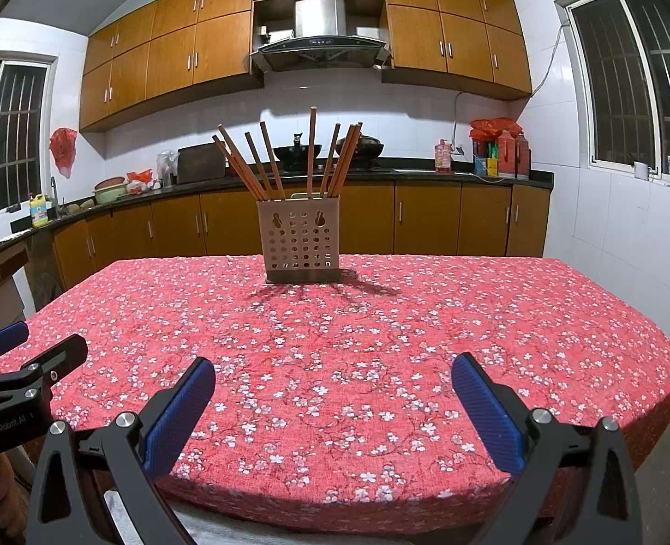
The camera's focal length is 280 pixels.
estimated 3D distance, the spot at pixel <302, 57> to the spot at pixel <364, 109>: 0.61 metres
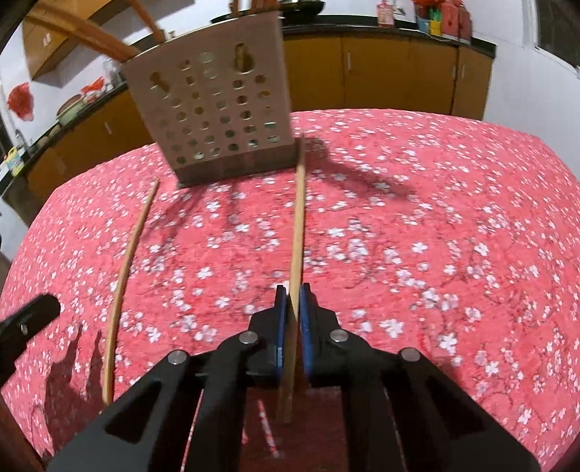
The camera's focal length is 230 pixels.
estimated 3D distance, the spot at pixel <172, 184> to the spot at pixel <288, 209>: 0.14 metres
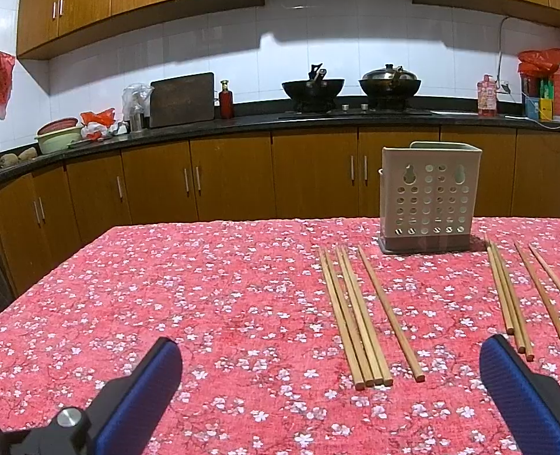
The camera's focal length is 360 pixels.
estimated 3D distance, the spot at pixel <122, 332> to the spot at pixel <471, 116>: 1.76 metres
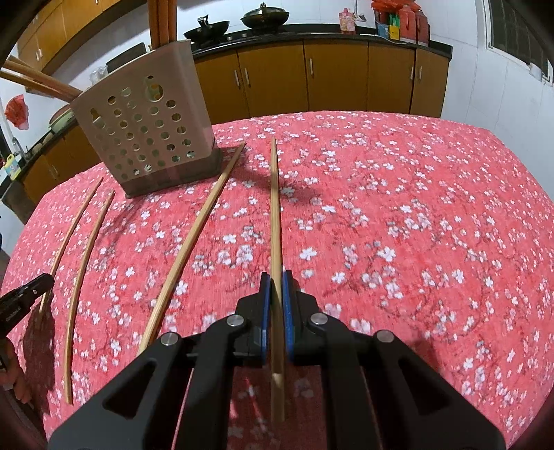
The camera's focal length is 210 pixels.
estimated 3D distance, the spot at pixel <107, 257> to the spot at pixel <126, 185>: 0.09 metres
